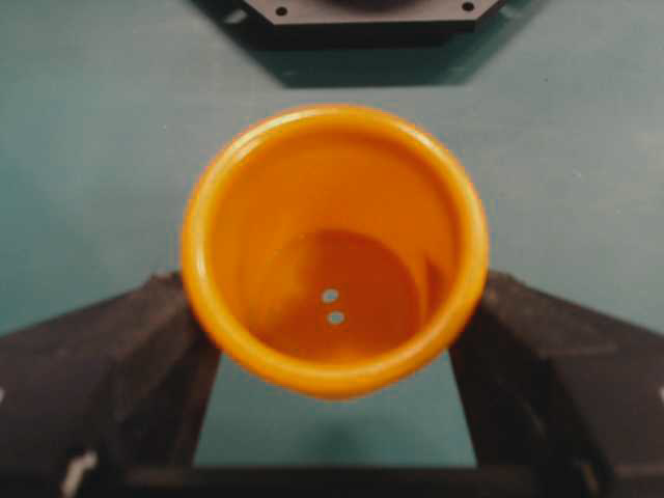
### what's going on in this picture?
a dark two-fingered gripper is holding an orange cup, seen from above, over a greenish surface.

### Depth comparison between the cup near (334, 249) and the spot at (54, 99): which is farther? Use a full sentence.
Of the cup near (334, 249) and the spot at (54, 99), the more distant from the viewpoint is the spot at (54, 99).

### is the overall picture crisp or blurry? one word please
blurry

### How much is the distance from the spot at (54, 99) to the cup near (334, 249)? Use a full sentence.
In the real scene, the spot at (54, 99) and the cup near (334, 249) are separated by 0.167 metres, point to point.

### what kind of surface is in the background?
a plain, dull green surface

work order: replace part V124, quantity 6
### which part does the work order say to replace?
it says to replace part V124.

